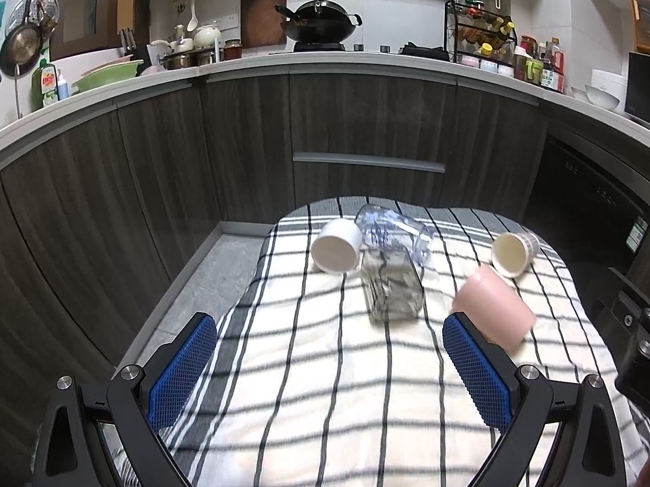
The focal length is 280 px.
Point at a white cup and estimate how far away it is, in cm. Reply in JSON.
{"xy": [337, 246], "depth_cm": 38.3}
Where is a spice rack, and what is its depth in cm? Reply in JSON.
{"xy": [480, 36], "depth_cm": 92.9}
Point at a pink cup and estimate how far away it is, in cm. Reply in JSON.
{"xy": [496, 307], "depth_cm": 28.0}
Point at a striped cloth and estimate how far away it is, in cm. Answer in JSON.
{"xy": [333, 403], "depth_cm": 24.5}
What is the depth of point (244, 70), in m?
0.85
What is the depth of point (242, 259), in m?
1.18
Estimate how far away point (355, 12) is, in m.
1.09
